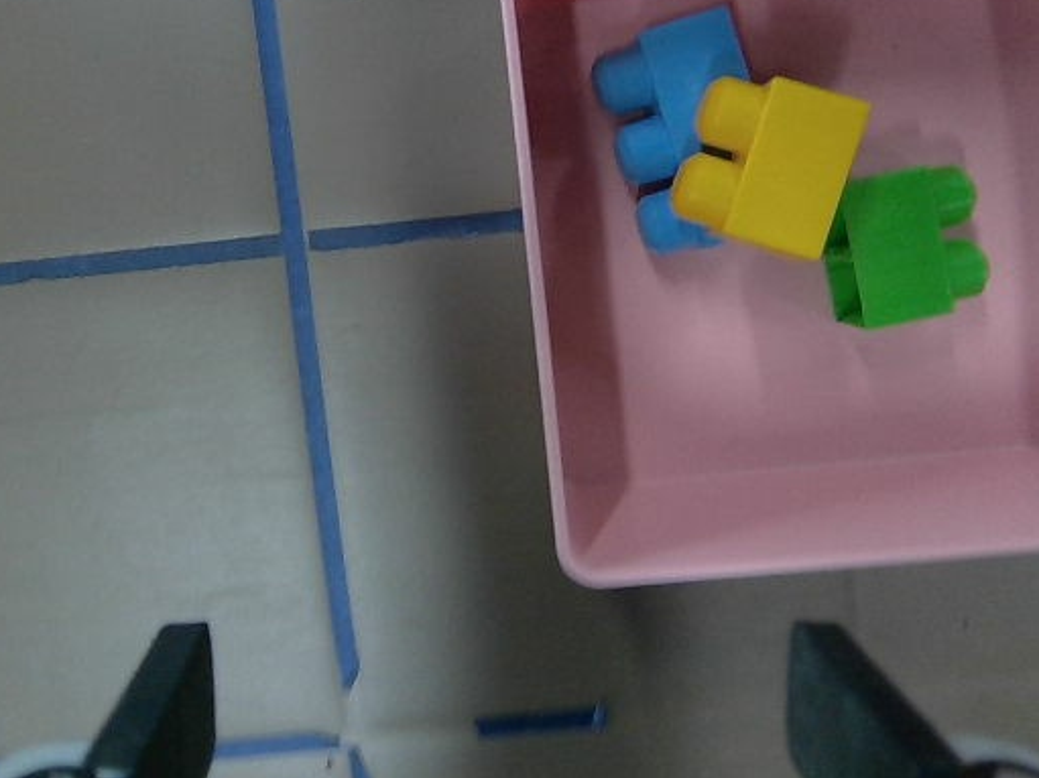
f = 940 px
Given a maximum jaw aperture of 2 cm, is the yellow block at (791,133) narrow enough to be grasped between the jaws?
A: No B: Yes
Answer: A: No
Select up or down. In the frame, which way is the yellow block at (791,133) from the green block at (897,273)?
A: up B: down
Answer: A: up
